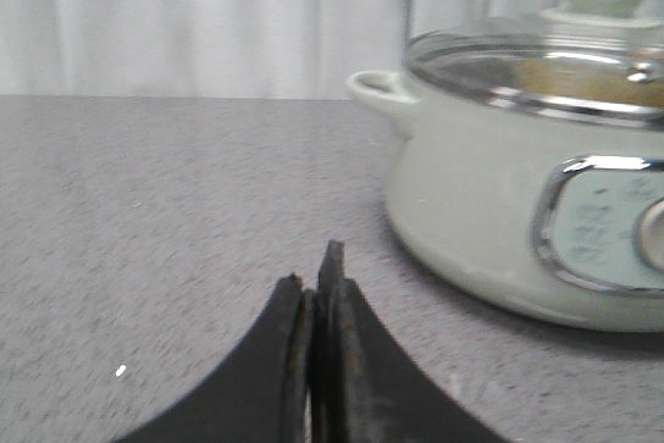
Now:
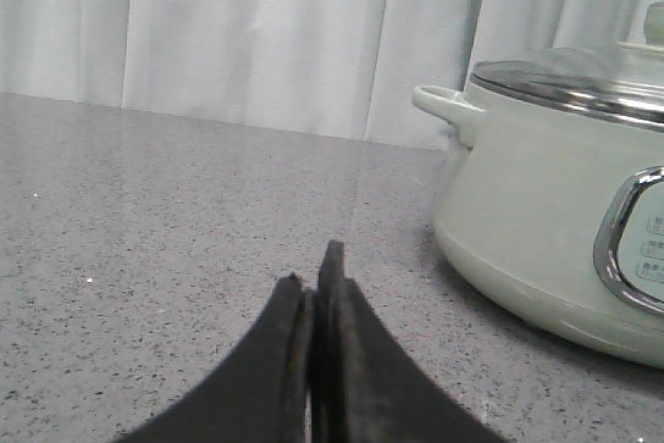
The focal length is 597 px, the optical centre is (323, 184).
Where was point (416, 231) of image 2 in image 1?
[374, 204]
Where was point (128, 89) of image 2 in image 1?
[70, 76]
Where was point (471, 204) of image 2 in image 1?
[417, 193]
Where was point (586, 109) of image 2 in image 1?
[512, 104]
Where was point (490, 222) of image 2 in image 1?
[435, 211]
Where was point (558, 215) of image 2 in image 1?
[496, 205]
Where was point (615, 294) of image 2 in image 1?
[554, 275]
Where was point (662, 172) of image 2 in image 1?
[584, 163]
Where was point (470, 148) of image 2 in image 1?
[407, 138]
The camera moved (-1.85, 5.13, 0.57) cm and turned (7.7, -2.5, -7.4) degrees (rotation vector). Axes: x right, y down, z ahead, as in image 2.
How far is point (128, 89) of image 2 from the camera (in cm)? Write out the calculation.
In image 1: (70, 76)
Lens distortion: small
With the camera's turn undone = (70, 76) rotated by (-7.7, 2.5, 7.4) degrees = (115, 130)
Disparity in y = 130 - 89 = 41 px
Pixels from centre = 130 - 184 = -54 px
Depth = (focal length * move down - pixels from centre * move ahead) / disparity = (597 * 5.13 - (-54) * 0.57) / 41 = (3062.61 - (-30.78)) / 41 = 3093.39 / 41 = 75.4 cm
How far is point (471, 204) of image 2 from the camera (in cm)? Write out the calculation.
In image 1: (417, 193)
Lens distortion: small
With the camera's turn undone = (417, 193) rotated by (-7.7, 2.5, 7.4) degrees = (438, 288)
Disparity in y = 288 - 204 = 84 px
Pixels from centre = 288 - 184 = 104 px
Depth = (focal length * move down - pixels from centre * move ahead) / disparity = (597 * 5.13 - 104 * 0.57) / 84 = (3062.61 - 59.28) / 84 = 3003.33 / 84 = 35.8 cm
